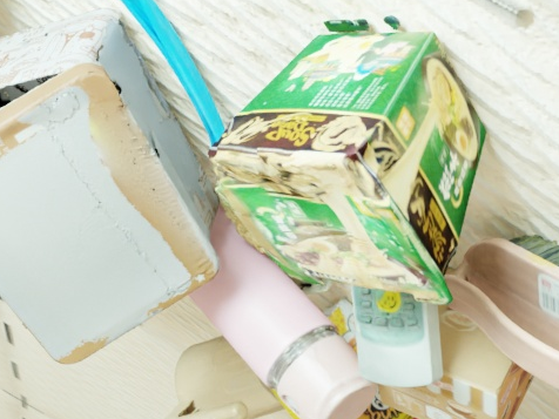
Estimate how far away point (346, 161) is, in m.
0.520
